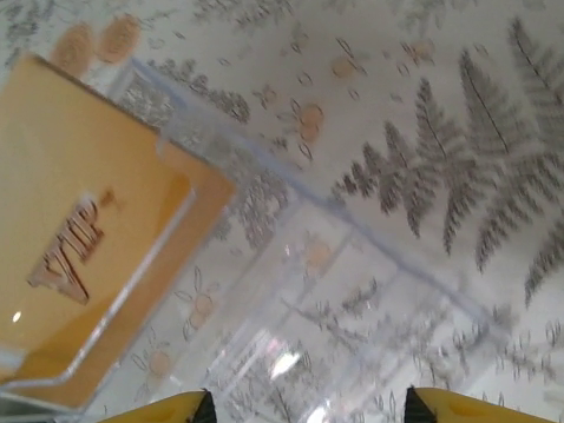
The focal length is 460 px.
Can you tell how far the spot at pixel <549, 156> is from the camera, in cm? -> About 15.2 cm.
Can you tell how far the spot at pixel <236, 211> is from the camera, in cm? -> About 21.1 cm.
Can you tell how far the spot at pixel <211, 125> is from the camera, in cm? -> About 22.8 cm.
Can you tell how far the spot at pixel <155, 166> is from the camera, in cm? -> About 11.8 cm.
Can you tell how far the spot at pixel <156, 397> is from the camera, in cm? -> About 21.3 cm.
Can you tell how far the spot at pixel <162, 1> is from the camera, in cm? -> About 26.3 cm.
